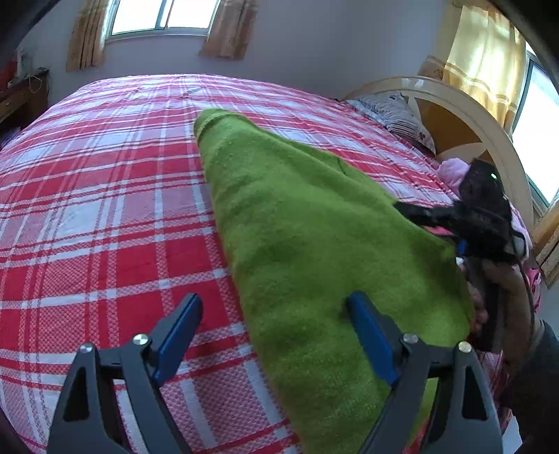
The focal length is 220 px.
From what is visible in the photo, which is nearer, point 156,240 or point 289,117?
point 156,240

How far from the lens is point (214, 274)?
0.141 m

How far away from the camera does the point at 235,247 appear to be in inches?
5.21

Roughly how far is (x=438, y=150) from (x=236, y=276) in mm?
1424

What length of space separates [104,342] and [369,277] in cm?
17.1

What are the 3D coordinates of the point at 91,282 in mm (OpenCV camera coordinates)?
(-123, 30, 104)

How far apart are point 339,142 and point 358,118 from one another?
0.655 metres

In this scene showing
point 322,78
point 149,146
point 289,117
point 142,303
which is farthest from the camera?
point 322,78

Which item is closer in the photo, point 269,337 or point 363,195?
point 269,337

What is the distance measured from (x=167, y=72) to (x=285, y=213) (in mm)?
2014

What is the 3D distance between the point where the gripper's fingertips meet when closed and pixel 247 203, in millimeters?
61

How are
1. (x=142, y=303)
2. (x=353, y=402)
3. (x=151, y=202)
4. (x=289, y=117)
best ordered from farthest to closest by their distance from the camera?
(x=289, y=117)
(x=151, y=202)
(x=142, y=303)
(x=353, y=402)

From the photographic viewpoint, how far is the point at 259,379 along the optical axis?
0.333ft

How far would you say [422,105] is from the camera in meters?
0.954

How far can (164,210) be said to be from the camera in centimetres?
16.6

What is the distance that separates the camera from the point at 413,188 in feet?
1.279

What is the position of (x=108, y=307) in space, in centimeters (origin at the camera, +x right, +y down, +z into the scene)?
(-10.3, 4.3, 9.9)

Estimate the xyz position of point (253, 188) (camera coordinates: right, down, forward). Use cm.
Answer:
(-1.4, -3.5, 14.5)

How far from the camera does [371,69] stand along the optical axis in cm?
124.3

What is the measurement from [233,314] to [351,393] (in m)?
0.083

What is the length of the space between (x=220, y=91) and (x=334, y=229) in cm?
63.4

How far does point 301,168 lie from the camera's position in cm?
17.2

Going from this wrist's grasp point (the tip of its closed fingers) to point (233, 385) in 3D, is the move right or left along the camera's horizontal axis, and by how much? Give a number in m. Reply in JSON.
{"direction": "left", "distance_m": 0.022}

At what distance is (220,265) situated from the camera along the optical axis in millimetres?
147

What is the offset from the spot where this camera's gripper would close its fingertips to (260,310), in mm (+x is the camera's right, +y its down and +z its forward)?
(-6, 4, -21)

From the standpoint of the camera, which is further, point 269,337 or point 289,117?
point 289,117

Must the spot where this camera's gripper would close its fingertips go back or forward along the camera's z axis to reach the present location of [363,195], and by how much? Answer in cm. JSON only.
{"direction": "forward", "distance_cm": 4.7}
